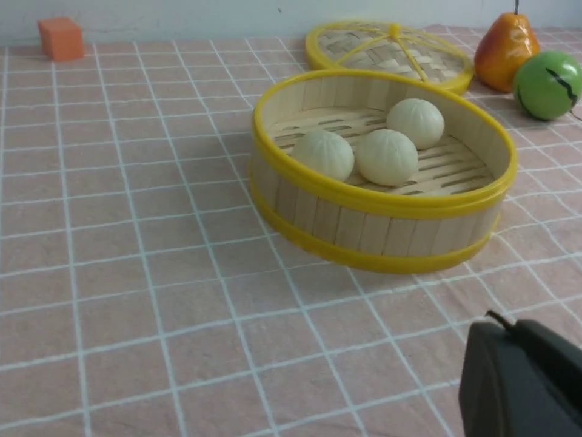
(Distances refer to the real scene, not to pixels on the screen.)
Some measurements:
Q: Between the point at [156, 133] and the point at [122, 372], what's the distance? Round it.
A: That's roughly 27 centimeters.
Q: Is the point at [422, 371] at less than 70 centimeters from the camera?
A: Yes
Q: How far does the point at [441, 81] sit from the point at [19, 374]? Round it.
A: 54 centimeters or so.
Q: Of the point at [350, 272] and the point at [156, 133], is the latter farther from the camera?
A: Yes
